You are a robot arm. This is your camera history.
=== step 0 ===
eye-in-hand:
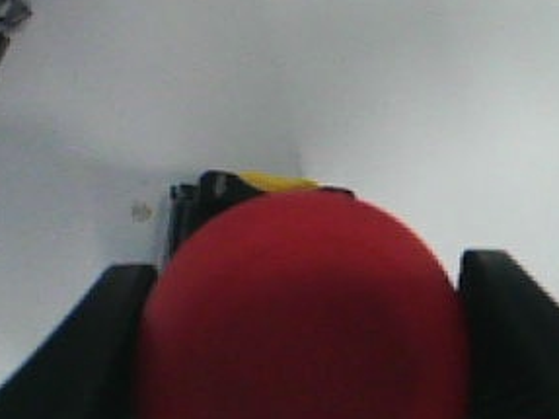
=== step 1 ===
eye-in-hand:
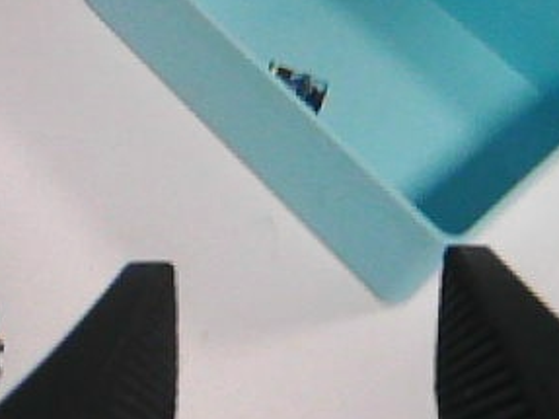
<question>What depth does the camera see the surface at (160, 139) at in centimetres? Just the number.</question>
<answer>60.6</answer>
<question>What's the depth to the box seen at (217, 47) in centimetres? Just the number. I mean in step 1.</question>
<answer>54.9</answer>
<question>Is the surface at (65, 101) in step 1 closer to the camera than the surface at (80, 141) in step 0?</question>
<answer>No</answer>
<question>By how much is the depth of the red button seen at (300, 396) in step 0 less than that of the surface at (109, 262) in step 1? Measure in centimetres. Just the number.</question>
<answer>46.2</answer>
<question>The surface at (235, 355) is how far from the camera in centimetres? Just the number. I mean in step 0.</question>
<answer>10.0</answer>
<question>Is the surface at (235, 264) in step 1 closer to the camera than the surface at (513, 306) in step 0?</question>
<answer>No</answer>
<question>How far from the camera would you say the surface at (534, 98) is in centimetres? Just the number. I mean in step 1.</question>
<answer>68.4</answer>
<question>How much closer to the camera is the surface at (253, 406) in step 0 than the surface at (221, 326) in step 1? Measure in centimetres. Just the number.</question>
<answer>45.5</answer>
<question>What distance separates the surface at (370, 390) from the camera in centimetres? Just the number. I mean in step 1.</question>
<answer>55.4</answer>
